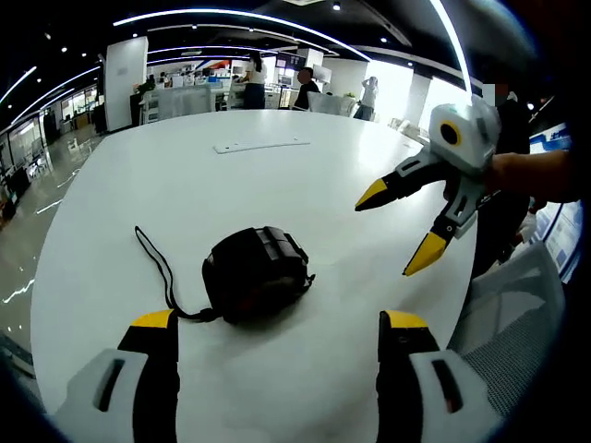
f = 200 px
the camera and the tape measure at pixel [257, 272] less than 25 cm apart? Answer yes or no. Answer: Yes.
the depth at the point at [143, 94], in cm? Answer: Close to 201.9 cm.
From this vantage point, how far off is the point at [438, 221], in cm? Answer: Approximately 15.0 cm.
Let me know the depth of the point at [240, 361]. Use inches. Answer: The camera is 5.4 in from the point at [240, 361].
